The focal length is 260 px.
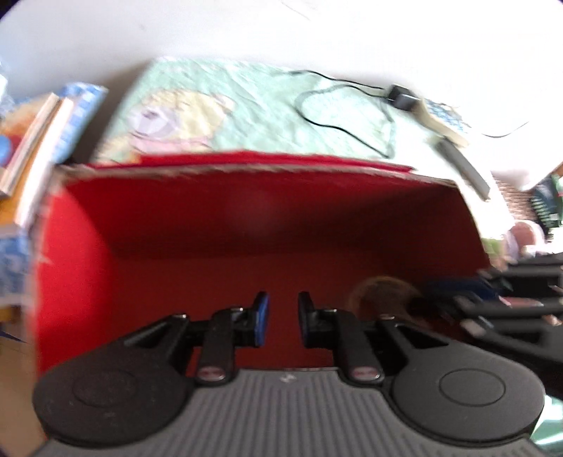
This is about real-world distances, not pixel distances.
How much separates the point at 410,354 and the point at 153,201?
16.1cm

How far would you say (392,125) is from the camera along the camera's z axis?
0.46 m

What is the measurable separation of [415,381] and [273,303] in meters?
0.19

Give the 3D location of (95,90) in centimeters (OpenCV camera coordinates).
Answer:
(-35.4, -26.1, 32.4)

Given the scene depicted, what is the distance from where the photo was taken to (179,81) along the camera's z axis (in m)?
0.36

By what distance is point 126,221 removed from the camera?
0.17m

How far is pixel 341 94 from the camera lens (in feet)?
1.52

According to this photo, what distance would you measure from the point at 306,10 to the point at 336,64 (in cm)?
14.1

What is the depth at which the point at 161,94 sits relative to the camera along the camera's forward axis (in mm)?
337

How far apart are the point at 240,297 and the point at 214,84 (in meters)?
0.35

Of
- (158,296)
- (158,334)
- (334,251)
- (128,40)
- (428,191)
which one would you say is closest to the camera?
(158,334)

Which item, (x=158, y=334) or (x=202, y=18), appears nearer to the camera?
(x=158, y=334)

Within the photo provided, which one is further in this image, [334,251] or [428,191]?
[334,251]

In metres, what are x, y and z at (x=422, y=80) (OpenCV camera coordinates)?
(0.311, -0.359, 0.482)

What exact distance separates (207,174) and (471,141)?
629 mm

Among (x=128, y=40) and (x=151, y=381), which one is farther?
(x=128, y=40)

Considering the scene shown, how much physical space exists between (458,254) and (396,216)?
6.7cm

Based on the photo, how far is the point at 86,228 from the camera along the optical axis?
144 mm

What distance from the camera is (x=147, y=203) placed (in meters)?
0.15

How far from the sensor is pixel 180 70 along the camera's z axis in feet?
1.24

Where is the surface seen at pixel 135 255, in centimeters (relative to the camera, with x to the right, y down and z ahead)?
(-14.6, 2.1, 21.7)

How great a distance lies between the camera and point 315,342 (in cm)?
9.3

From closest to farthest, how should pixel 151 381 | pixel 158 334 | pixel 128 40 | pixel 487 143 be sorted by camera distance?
pixel 151 381 → pixel 158 334 → pixel 128 40 → pixel 487 143
